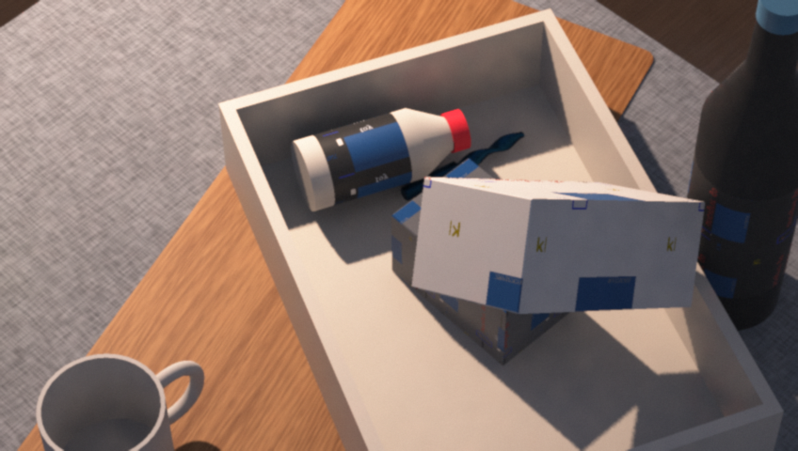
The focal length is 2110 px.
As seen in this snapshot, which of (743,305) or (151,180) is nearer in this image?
(743,305)

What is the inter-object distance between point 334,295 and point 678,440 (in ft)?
0.947

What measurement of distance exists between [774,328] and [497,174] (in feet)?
0.775

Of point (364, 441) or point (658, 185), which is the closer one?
point (364, 441)

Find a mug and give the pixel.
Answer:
[113, 405]

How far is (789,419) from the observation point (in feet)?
4.753

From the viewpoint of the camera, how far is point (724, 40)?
2.878 m

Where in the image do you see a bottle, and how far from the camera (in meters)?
[751,170], 1.351 meters

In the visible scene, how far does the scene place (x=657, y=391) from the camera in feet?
4.782

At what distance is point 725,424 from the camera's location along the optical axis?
1357 mm

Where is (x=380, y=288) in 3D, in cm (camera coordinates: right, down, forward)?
(-1.3, 4.5, 151.1)

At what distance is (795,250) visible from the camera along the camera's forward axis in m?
1.536

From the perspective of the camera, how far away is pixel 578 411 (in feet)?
4.751

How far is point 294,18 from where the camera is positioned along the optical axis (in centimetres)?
167.8

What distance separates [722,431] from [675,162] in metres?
0.295

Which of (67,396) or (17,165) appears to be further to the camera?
(17,165)

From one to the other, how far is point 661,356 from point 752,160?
19.1cm

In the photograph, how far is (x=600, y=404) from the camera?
145.1 cm

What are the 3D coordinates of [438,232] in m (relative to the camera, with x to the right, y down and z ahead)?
(0.025, 0.004, 1.315)
